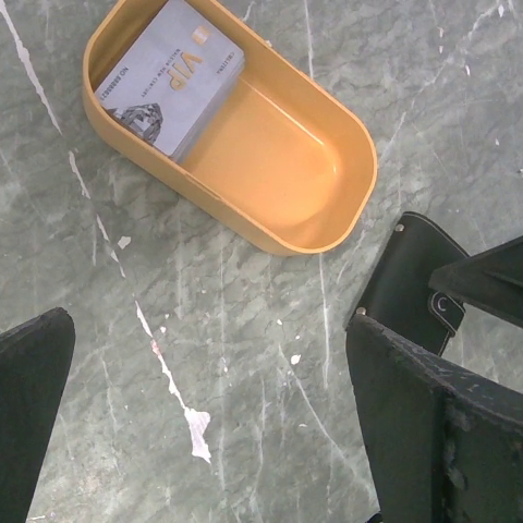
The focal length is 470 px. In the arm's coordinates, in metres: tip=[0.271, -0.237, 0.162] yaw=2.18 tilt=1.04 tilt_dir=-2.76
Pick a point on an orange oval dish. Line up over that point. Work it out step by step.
Orange oval dish: at (275, 173)
Where the gripper would land: (130, 316)
Gap right in the image ≈ 0.094 m
Gap up in the image ≈ 0.100 m
Image right, in the arm's axes = (cos(yaw), sin(yaw)) = (cos(2.18), sin(2.18)) = (-0.572, 0.820)
Image up, in the arm's axes = (-sin(yaw), cos(yaw)) = (-0.820, -0.572)
Move = gap right * image right + gap up * image up = 0.094 * (-0.572, 0.820) + 0.100 * (-0.820, -0.572) = (-0.136, 0.020) m
New position = tip + move = (0.271, -0.237) + (-0.136, 0.020) = (0.135, -0.217) m
Length of the move = sqrt((-0.136)^2 + 0.020^2) = 0.137 m
Lined up before moving (within 0.02 m)? 0.137 >= 0.02, so no
